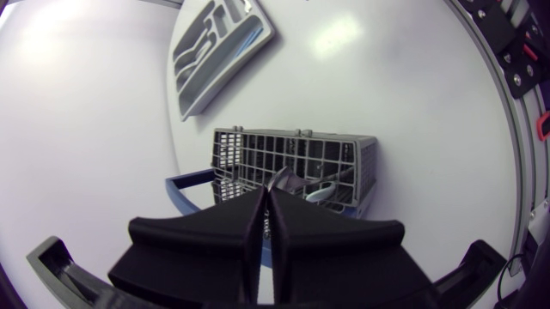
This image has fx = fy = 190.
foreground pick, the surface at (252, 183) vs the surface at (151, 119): The surface at (252, 183)
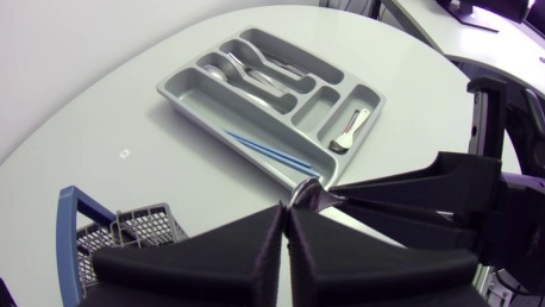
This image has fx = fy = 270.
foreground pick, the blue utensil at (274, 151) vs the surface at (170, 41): The blue utensil at (274, 151)
